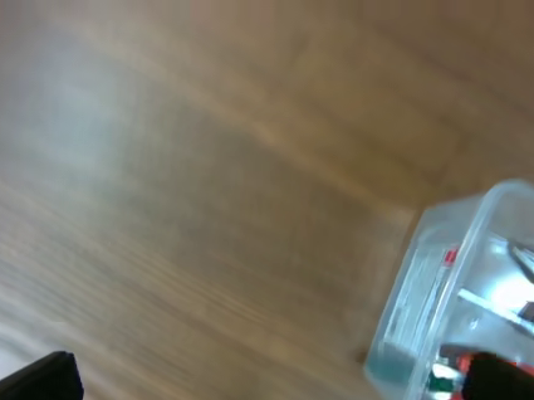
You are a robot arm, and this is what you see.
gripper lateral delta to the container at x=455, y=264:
116mm to the right
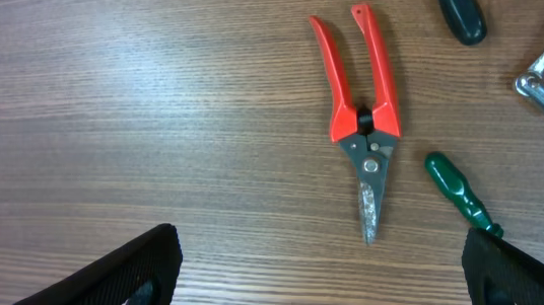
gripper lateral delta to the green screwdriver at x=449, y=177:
86mm to the right
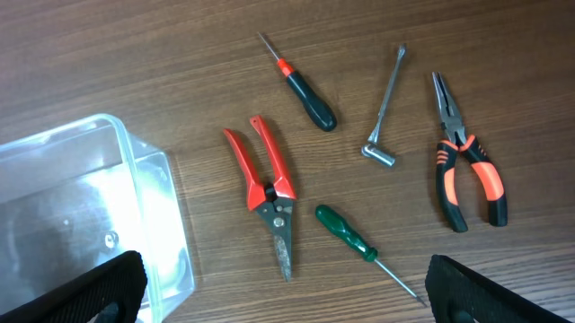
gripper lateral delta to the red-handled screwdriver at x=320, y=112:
35mm to the right
